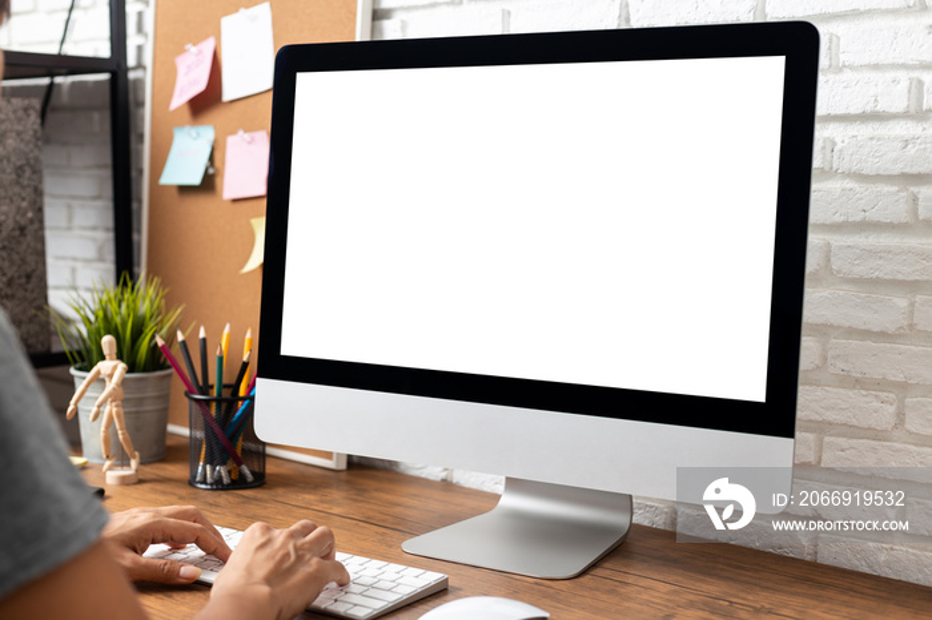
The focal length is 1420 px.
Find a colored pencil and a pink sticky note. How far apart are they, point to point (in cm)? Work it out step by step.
Colored pencil: at (204, 410), depth ≈ 153.8 cm
Pink sticky note: at (192, 72), depth ≈ 179.0 cm
Offset across the image ≈ 41.4 cm
Depth offset = 179.0 - 153.8 = 25.2 cm
Distance = √(offset across the image² + depth offset²) = √(41.4² + 25.2²) = 48.5 cm
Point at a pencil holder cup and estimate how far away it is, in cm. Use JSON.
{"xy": [224, 443], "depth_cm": 154.1}
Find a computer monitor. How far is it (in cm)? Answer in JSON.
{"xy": [539, 266], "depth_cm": 130.6}
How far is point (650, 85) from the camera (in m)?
1.27
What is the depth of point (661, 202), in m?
1.26
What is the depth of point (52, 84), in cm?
191.4
